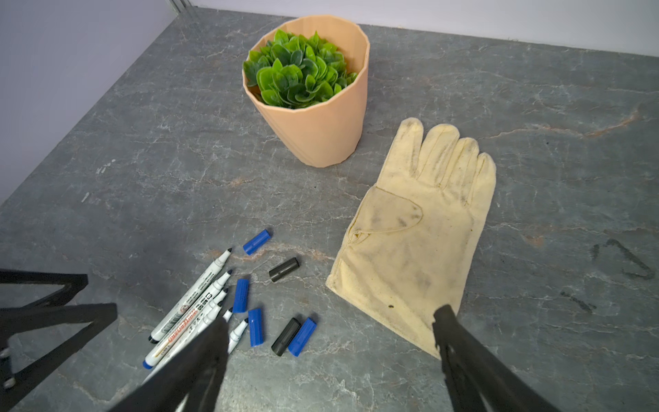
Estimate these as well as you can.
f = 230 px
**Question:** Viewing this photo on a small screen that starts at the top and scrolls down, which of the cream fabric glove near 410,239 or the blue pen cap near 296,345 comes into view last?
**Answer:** the blue pen cap

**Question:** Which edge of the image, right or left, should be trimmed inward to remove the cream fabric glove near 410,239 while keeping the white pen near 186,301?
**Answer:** right

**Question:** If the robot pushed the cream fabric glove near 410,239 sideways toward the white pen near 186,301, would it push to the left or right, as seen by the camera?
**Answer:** left

